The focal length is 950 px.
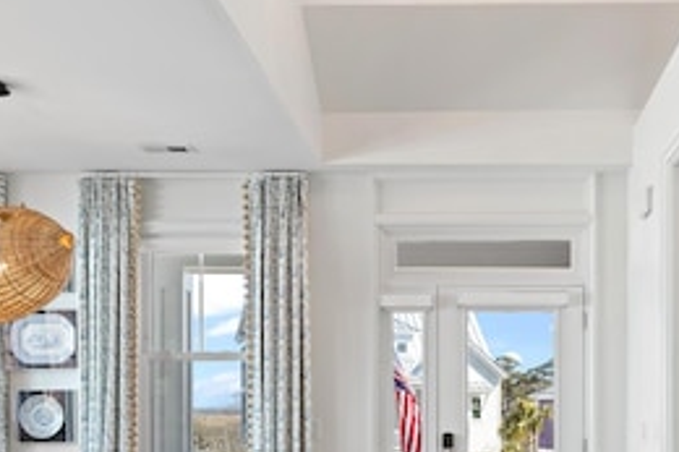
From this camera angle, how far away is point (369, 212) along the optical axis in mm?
5792

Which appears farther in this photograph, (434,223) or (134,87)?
(434,223)

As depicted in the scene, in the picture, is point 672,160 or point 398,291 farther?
point 398,291

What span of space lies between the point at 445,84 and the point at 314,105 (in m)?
0.74

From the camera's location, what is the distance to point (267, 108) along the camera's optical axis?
455 centimetres

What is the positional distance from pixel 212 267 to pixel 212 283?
10 cm

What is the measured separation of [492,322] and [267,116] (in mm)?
1953

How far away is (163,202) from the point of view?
6.03m

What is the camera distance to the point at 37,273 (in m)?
3.95

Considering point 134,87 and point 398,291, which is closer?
point 134,87

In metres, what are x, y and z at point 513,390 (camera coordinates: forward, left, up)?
(5.60, -1.05, -1.00)

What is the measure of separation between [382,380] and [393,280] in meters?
0.61

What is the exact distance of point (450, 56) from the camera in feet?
17.2

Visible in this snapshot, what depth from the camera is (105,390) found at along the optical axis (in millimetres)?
5719

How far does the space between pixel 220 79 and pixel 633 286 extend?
2.64m

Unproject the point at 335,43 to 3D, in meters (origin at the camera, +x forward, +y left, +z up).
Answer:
(5.22, 0.00, 0.96)

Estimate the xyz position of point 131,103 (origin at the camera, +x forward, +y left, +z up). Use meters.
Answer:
(4.54, 0.91, 0.54)

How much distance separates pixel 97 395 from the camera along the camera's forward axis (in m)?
5.72

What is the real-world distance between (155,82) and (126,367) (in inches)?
84.2

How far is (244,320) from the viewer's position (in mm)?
5724

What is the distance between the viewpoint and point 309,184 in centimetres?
586
